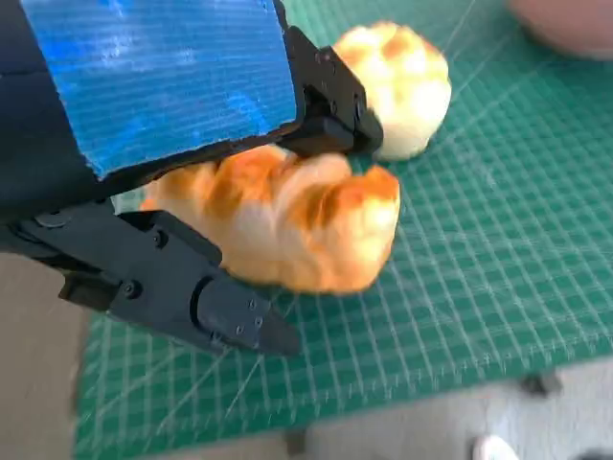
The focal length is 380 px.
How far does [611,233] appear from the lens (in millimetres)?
186

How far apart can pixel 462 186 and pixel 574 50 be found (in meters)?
0.142

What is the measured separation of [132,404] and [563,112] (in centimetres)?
28.5

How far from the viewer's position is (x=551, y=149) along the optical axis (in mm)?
216

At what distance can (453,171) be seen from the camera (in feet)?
0.691

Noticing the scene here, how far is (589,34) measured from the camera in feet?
0.736

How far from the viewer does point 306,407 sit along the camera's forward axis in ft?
0.501

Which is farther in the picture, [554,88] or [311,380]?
[554,88]

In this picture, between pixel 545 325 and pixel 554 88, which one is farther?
pixel 554 88

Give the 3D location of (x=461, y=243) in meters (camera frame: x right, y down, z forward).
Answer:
(0.078, 0.006, 0.186)

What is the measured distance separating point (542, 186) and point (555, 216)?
0.019 m

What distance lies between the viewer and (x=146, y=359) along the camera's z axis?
6.52 inches

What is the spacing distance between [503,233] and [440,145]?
65mm

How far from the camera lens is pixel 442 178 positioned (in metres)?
0.208

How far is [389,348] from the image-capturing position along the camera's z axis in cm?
16.3

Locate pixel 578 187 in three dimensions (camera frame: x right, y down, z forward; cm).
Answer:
(14.8, -2.4, 20.1)

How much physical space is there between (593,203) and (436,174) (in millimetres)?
81

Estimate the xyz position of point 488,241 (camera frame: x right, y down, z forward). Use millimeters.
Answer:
(92, 5, 186)

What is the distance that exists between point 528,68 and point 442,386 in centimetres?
22.4

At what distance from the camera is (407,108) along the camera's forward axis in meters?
0.190

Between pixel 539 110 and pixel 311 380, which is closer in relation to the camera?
pixel 311 380
